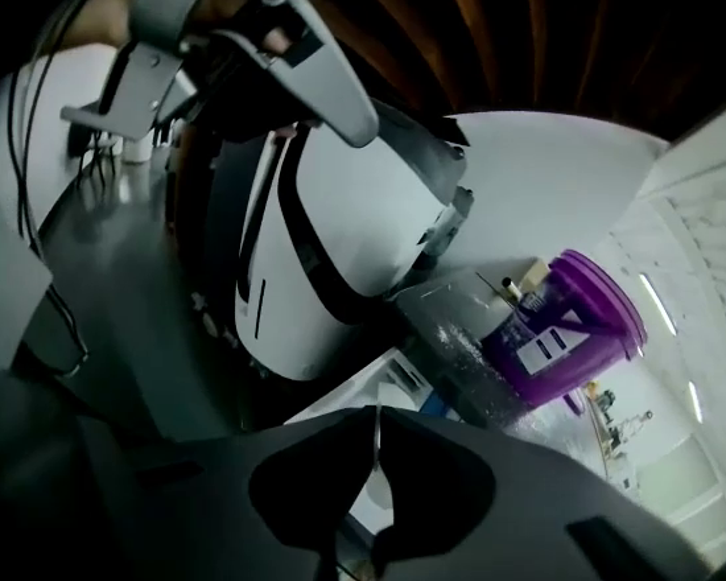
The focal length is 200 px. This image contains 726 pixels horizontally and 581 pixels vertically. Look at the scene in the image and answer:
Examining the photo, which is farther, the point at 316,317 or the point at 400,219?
the point at 316,317

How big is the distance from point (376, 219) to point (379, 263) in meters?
0.102

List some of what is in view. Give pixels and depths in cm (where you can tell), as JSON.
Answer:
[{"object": "drawer", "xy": [367, 384]}, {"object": "tub", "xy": [565, 332], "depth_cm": 14.5}]

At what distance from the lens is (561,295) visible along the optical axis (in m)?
0.158

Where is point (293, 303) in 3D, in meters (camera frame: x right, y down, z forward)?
(-0.171, 0.029, 0.482)

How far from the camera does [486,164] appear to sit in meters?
1.129

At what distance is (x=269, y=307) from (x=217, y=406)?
0.500 metres

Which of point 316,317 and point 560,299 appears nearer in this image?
point 560,299

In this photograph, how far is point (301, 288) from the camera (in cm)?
45.6

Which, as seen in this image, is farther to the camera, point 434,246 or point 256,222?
point 434,246

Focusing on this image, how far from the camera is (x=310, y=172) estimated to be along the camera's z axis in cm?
35.9

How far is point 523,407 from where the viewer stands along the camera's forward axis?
0.165 meters

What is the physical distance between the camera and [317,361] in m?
0.597

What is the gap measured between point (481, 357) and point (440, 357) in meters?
0.075

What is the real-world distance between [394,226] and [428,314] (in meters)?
0.247

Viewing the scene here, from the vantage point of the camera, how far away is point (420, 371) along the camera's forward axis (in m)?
0.189

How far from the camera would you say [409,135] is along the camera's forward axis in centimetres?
31.0

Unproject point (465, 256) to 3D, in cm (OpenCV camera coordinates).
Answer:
(76.4, -26.6, 138.4)
